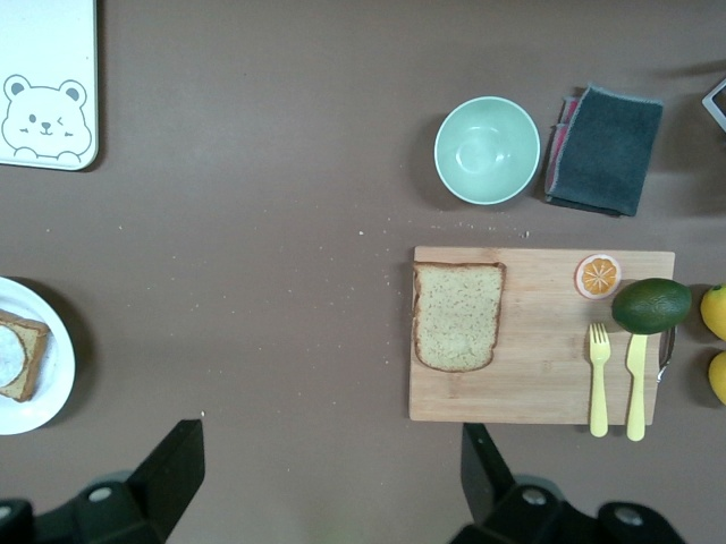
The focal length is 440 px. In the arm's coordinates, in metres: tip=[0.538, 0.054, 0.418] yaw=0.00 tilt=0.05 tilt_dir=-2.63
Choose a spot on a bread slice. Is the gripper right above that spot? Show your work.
Bread slice: pixel (457, 306)
Where the gripper would land: (368, 274)
Error right in the picture ≈ 0.113 m
Error up in the picture ≈ -0.037 m
Picture right, in the arm's axes = (cos(yaw), sin(yaw)) = (cos(0.00), sin(0.00)) = (1.000, 0.000)
Picture up, in the arm's axes = (-sin(yaw), cos(yaw)) = (0.000, 1.000)
Move = error right × picture right + error up × picture up = 0.113 × (1.000, 0.000) + (-0.037) × (0.000, 1.000) = (0.113, -0.037) m
New position = tip + move = (0.538, 0.054) + (0.113, -0.037) = (0.651, 0.017) m
Distance to move = √(0.113² + (-0.037)²) = 0.119 m
Lined up (within 0.02 m)? 0.119 ≥ 0.02, so no
